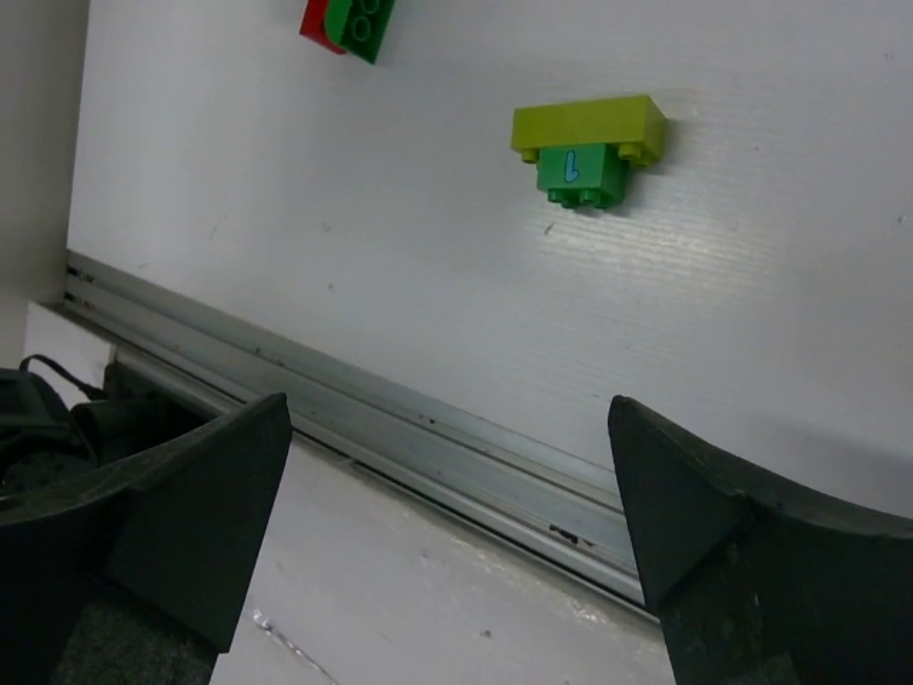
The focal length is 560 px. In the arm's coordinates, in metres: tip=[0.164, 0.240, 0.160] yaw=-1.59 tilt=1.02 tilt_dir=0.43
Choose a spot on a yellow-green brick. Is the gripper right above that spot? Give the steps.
Yellow-green brick: pixel (629, 122)
Going straight down, the gripper lands at: (635, 380)
Offset right in the image ≈ 0.009 m
Offset up in the image ≈ 0.111 m
Image right, in the arm's axes = (cos(yaw), sin(yaw)) = (cos(-1.59), sin(-1.59)) = (-0.019, -1.000)
Image up, in the arm's axes = (-sin(yaw), cos(yaw)) = (1.000, -0.019)
Move = offset right × image right + offset up × image up = 0.009 × (-0.019, -1.000) + 0.111 × (1.000, -0.019) = (0.111, -0.011) m
Target = tip + move = (0.164, 0.240) + (0.111, -0.011) = (0.275, 0.229) m
Distance to move = √(0.111² + (-0.011)²) = 0.112 m
Lined up (within 0.02 m)? 0.112 ≥ 0.02, so no
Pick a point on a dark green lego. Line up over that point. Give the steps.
Dark green lego: pixel (581, 174)
Going straight down, the gripper lands at: (635, 380)
Offset right in the image ≈ -0.013 m
Offset up in the image ≈ 0.092 m
Image right, in the arm's axes = (cos(yaw), sin(yaw)) = (cos(-1.59), sin(-1.59)) = (-0.019, -1.000)
Image up, in the arm's axes = (-sin(yaw), cos(yaw)) = (1.000, -0.019)
Move = offset right × image right + offset up × image up = -0.013 × (-0.019, -1.000) + 0.092 × (1.000, -0.019) = (0.092, 0.011) m
Target = tip + move = (0.164, 0.240) + (0.092, 0.011) = (0.256, 0.251) m
Distance to move = √(0.092² + 0.011²) = 0.093 m
Lined up before moving (within 0.02 m)? 0.093 ≥ 0.02, so no
